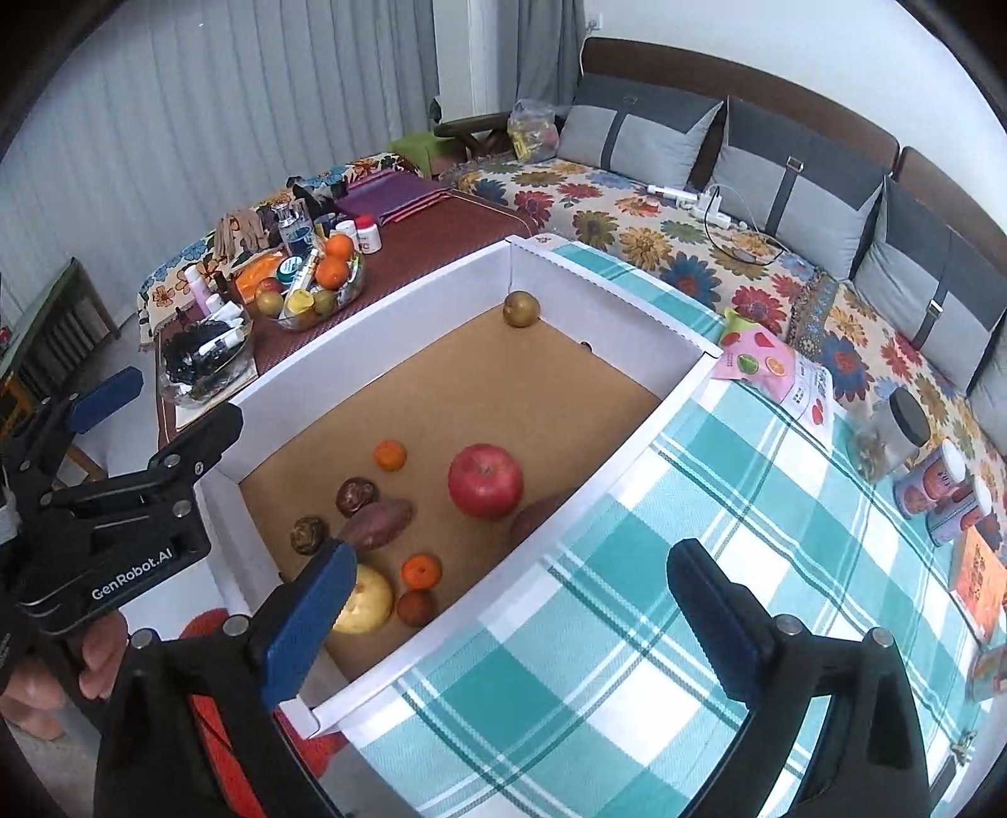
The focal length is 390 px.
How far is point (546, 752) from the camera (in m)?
0.242
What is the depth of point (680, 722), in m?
0.247
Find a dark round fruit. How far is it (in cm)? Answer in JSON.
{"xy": [354, 493], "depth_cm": 35.2}
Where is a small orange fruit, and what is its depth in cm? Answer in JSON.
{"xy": [421, 572], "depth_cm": 31.5}
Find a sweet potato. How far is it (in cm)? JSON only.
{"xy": [379, 521], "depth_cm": 32.7}
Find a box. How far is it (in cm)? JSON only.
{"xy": [627, 333], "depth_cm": 42.3}
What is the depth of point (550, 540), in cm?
25.3
